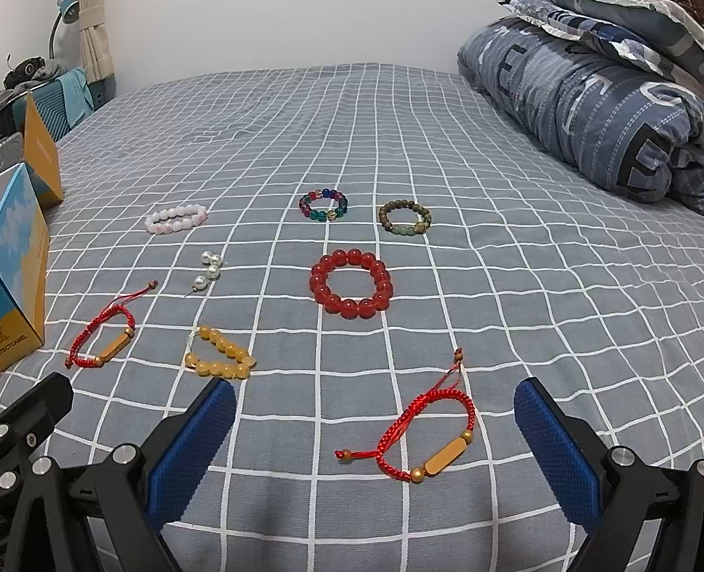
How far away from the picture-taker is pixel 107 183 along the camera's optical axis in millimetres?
493

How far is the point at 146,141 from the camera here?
2.276 feet

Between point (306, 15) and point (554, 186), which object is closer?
point (554, 186)

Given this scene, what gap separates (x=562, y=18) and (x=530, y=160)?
1.221 ft

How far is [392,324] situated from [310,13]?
121.3 cm

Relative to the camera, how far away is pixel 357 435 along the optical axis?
0.185 metres

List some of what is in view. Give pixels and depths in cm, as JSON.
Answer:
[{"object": "checked bedspread", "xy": [538, 286], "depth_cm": 28.5}, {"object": "folded quilt", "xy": [594, 111], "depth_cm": 43.1}]

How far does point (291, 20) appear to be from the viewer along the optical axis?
37.50 inches

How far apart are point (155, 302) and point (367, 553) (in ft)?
0.828

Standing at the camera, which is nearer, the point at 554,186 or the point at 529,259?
the point at 529,259

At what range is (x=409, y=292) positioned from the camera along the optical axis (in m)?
0.282

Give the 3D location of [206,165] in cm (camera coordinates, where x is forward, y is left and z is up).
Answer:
(52.4, 24.9, 20.2)

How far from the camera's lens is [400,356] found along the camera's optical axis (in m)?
0.233

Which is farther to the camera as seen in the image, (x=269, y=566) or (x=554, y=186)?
(x=554, y=186)

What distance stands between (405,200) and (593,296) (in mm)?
230

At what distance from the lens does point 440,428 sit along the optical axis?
0.186 meters

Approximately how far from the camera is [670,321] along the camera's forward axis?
0.232 metres

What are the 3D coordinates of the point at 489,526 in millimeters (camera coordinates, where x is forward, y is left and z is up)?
(138, -69, -127)
